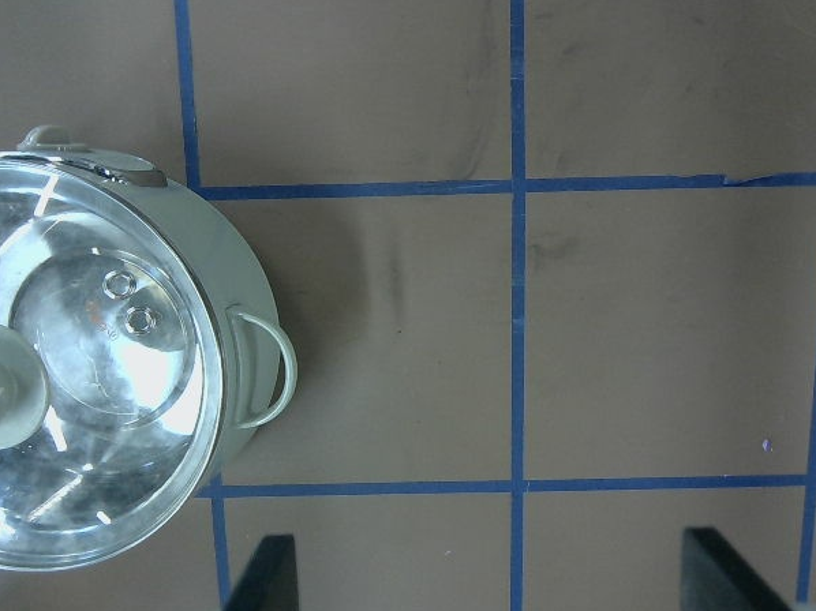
<question>How far in front of the end effector tip, along its axis, is the pot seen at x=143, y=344?
Options: 27.6 centimeters | 55.9 centimeters | 13.7 centimeters | 6.7 centimeters</question>
<answer>27.6 centimeters</answer>
<question>Shift the hand to face the pot: how much over and up or down?
Options: left: 21.4 centimeters; up: 1.0 centimeters | right: 21.4 centimeters; up: 1.0 centimeters</question>
<answer>left: 21.4 centimeters; up: 1.0 centimeters</answer>
